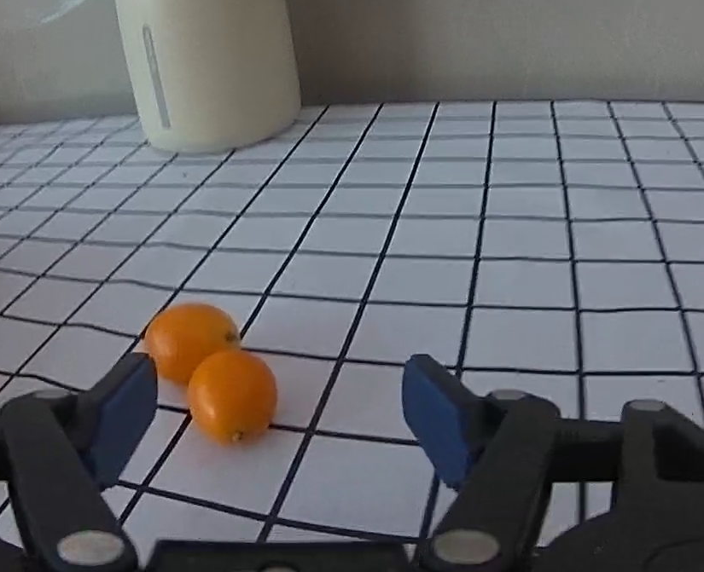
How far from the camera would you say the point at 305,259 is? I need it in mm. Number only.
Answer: 322
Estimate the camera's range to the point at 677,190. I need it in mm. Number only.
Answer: 335
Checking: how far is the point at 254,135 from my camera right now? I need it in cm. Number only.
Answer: 46.1
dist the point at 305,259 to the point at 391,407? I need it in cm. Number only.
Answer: 11.6
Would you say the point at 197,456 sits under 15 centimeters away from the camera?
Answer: No.
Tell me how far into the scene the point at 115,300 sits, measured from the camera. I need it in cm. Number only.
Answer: 30.5
